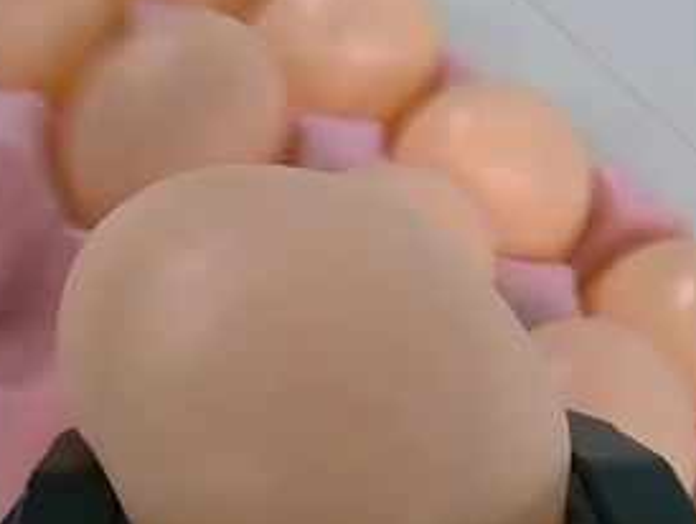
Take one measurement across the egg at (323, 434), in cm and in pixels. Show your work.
True span ~ 3.4 cm
Edges: (128, 513), (534, 351)
Span in the image = sqrt((534 - 128)**2 + (513 - 351)**2) = 437 px
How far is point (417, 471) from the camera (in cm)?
7.1
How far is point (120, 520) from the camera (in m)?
0.074
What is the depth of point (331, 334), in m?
0.073
